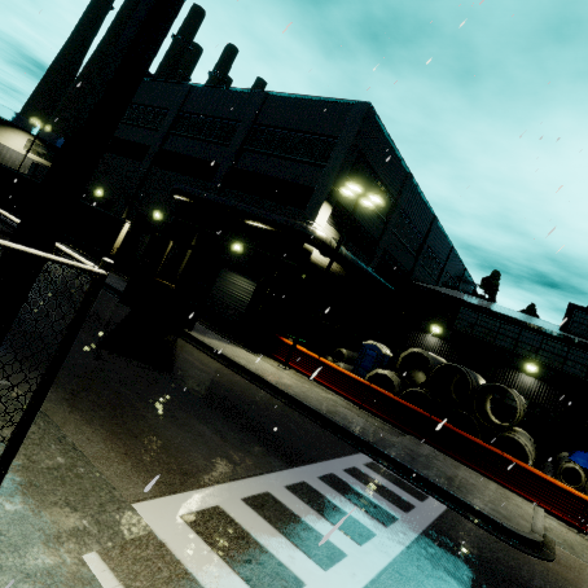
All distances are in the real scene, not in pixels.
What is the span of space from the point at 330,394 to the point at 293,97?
18.3 metres

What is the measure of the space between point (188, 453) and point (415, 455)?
9.16 m

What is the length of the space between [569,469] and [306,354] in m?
15.4

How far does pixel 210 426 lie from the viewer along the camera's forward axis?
1033 cm

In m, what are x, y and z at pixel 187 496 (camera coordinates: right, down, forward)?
(-1.64, 3.19, 7.09)

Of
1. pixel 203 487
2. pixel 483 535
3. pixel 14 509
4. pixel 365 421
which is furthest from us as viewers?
pixel 365 421

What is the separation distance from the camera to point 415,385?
21280 millimetres

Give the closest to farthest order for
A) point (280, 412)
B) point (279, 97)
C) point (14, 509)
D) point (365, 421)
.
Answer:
point (14, 509)
point (280, 412)
point (365, 421)
point (279, 97)

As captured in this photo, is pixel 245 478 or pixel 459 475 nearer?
pixel 245 478

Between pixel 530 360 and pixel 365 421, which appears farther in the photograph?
pixel 530 360

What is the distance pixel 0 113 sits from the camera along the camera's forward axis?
5167cm

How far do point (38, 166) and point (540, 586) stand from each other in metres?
46.8

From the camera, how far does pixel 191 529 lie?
634cm

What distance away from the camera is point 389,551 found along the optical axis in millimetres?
7972

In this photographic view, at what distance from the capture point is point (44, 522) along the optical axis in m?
5.23

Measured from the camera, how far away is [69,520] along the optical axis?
5419mm

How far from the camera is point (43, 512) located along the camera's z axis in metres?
5.38

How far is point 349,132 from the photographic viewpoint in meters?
22.4

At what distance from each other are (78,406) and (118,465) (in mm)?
2062

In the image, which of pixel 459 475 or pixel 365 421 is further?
pixel 365 421

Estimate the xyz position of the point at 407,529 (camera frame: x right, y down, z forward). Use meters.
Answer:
(2.52, 5.07, 9.21)

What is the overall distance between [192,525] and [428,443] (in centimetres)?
1324

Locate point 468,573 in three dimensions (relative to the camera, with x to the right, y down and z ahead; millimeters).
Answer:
(3518, 5521, 8372)
